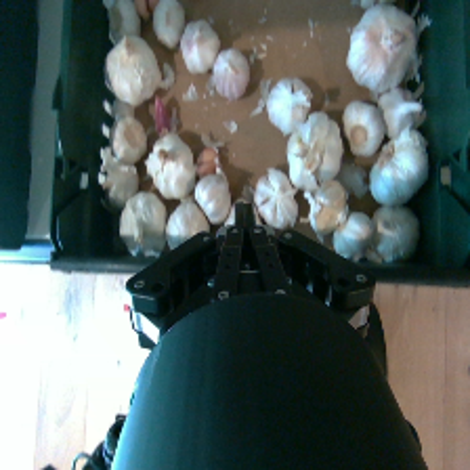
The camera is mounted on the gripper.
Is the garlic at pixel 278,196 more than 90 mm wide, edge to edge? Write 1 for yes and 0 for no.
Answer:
0
